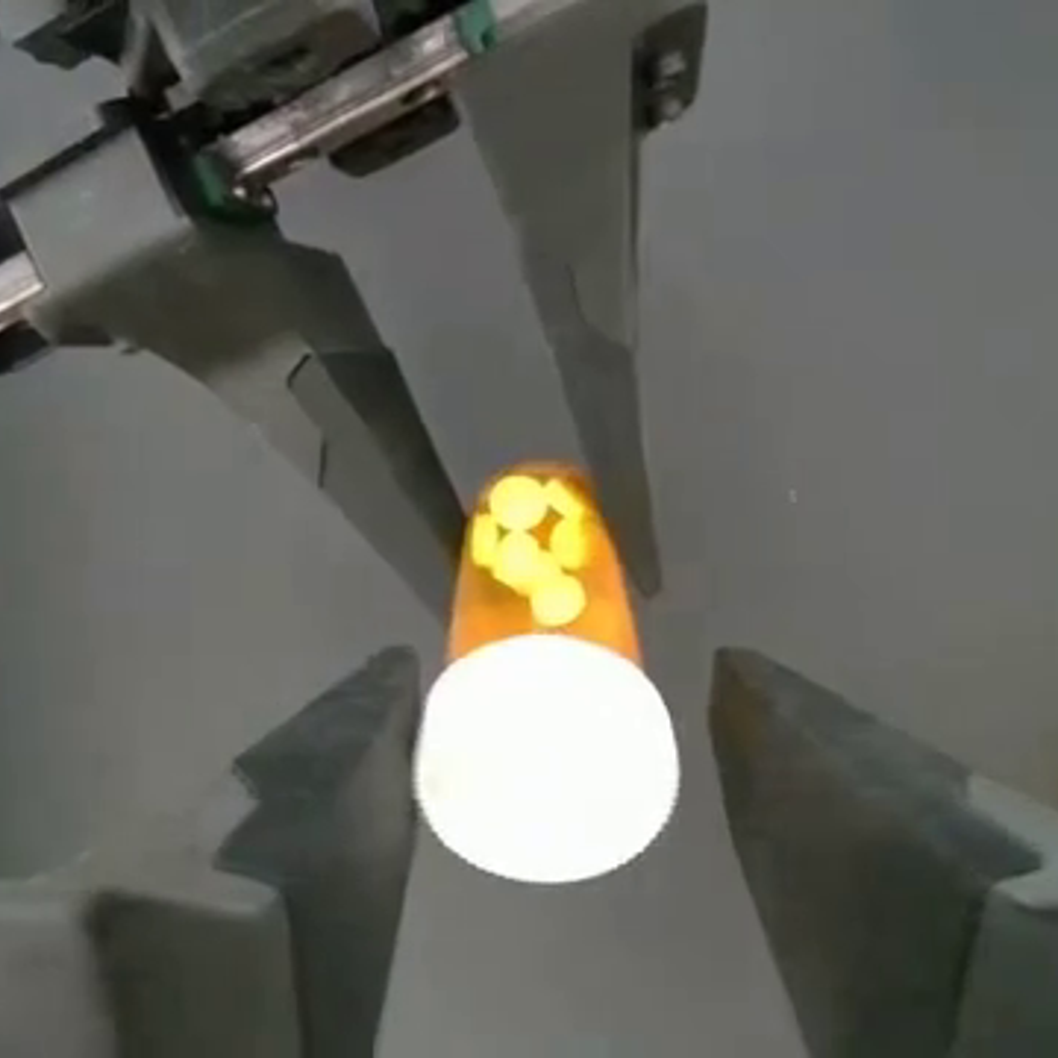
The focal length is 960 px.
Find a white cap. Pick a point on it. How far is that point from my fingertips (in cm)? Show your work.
Where the fingertips would meet: at (563, 705), depth ≈ 11.0 cm
White cap: at (548, 768), depth ≈ 9.1 cm
Forward = object depth - fingertip depth = 9.1 - 11.0 = -1.9 cm
Right of the fingertips ≈ -0.3 cm
Down from the fingertips ≈ 0.3 cm
Straight-line distance = √(forward² + right² + down²) = √((-1.9)² + (-0.3)² + 0.3²) = 1.9 cm
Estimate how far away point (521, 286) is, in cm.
32.1
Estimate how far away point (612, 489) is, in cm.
13.2
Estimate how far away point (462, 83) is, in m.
0.107
